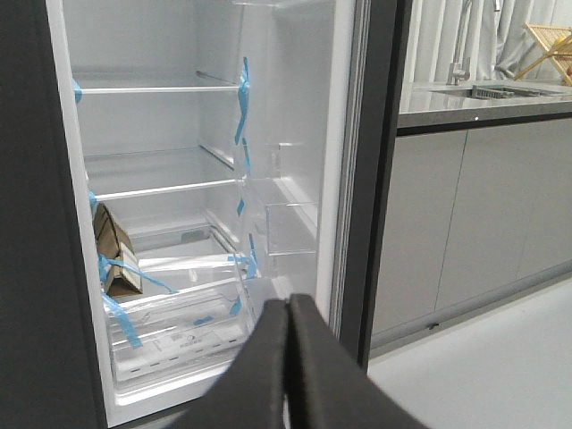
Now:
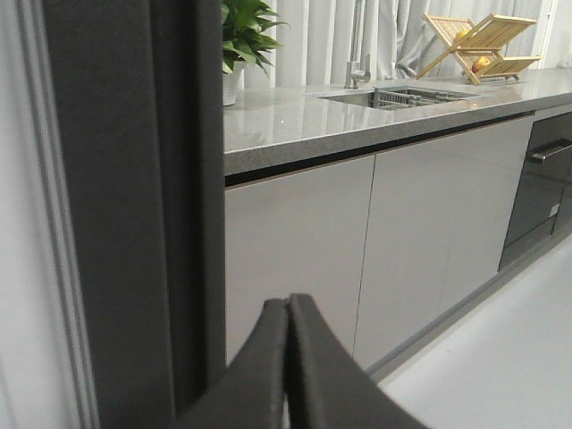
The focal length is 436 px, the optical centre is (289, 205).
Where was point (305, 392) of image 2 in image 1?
on the gripper
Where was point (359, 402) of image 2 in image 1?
on the gripper
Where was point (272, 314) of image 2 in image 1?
on the gripper
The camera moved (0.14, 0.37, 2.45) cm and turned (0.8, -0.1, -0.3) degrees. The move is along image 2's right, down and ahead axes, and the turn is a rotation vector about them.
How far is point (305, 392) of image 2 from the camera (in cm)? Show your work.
In image 1: it moves with the camera, so can't triangulate
Estimated depth ≈ 7.3 cm
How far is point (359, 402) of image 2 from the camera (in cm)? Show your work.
In image 1: it moves with the camera, so can't triangulate
Estimated depth ≈ 6.9 cm
